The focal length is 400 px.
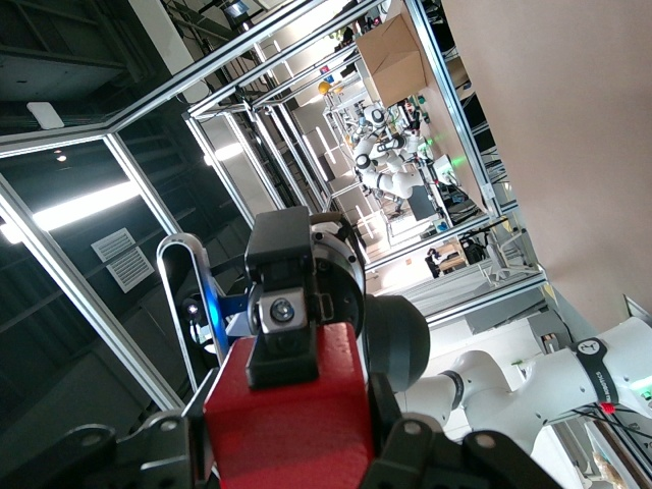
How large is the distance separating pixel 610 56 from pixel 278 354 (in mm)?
627

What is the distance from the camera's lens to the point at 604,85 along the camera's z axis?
1.841ft

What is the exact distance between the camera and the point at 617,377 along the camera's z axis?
0.725 metres

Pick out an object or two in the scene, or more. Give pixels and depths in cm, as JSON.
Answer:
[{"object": "red block", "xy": [289, 414], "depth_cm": 11.5}]

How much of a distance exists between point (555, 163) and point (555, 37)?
0.312 meters

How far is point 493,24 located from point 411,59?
48.32 inches

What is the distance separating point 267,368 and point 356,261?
14.0 centimetres

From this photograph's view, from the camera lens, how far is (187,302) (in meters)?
0.215

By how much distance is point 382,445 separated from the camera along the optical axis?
124 millimetres

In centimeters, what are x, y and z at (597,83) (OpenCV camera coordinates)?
(39.6, -24.0, 57.5)

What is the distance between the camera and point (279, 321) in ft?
0.454

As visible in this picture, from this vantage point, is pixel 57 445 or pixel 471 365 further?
pixel 471 365

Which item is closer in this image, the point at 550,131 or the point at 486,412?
the point at 486,412

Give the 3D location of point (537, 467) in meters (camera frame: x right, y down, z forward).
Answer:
(0.052, 0.055, 0.096)

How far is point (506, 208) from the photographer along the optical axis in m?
2.022

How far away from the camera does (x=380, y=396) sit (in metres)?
0.133

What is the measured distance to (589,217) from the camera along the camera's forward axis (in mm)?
817
